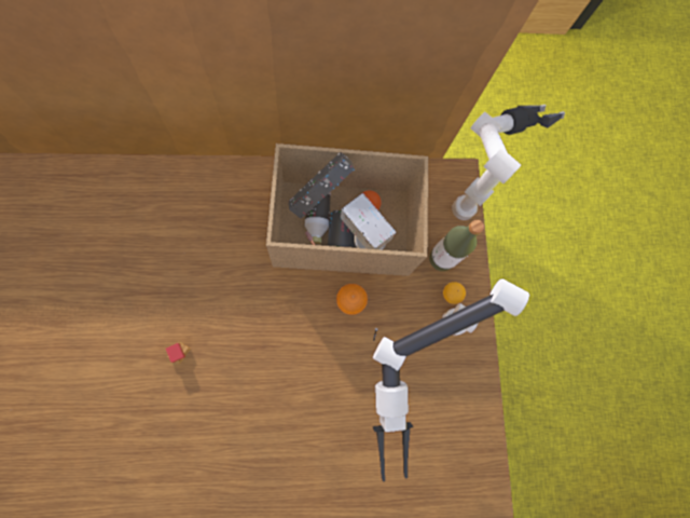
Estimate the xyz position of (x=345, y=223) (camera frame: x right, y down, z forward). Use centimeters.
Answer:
(0.2, -9.3, 130.0)

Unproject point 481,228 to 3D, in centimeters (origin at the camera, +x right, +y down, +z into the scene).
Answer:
(30.9, -7.0, 109.9)

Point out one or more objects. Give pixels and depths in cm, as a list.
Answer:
- box (367,223): 122.3 cm
- bottle (318,219): 131.9 cm

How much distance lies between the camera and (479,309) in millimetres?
991

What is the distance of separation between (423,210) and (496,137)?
0.238 metres

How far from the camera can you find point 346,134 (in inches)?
66.78

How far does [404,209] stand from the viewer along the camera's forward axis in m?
1.416

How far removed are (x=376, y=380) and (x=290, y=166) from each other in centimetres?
61.4

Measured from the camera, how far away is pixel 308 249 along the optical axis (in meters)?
1.154

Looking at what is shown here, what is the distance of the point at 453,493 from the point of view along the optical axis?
124.1 centimetres

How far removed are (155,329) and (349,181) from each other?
0.659 meters

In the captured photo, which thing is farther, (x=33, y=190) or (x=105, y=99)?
(x=105, y=99)

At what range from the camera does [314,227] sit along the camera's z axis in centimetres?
132.2

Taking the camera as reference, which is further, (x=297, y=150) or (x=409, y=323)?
(x=409, y=323)

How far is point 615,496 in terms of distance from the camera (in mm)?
2080

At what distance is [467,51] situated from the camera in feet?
4.192

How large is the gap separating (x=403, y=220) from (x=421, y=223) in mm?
197
